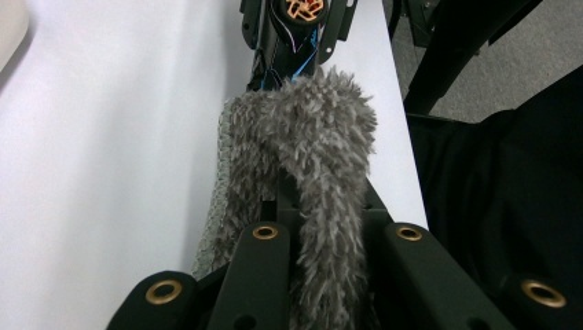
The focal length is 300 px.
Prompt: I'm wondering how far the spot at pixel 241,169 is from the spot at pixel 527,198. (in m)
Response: About 0.266 m.

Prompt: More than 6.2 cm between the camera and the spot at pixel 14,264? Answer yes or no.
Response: Yes.

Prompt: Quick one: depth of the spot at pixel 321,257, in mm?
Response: About 68 mm.

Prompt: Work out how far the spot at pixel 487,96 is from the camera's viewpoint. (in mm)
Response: About 1173 mm.

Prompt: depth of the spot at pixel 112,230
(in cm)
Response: About 16.1 cm.

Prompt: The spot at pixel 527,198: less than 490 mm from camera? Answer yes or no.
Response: Yes.

